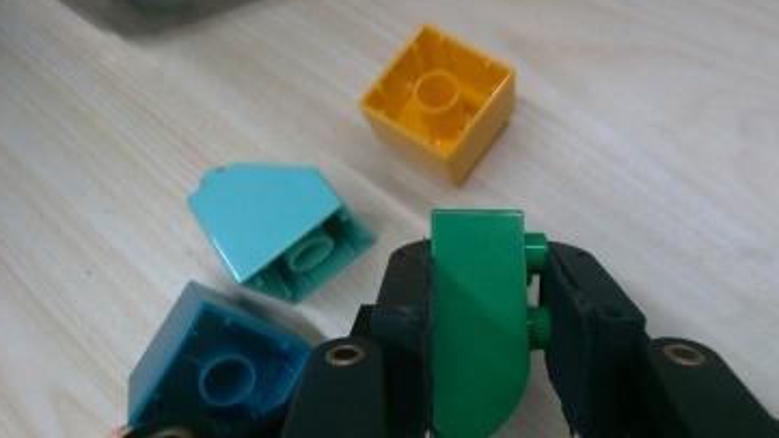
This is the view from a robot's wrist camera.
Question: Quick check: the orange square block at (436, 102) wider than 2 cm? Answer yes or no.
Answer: yes

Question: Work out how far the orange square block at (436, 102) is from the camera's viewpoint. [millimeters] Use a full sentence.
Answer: The orange square block at (436, 102) is at a depth of 135 mm.

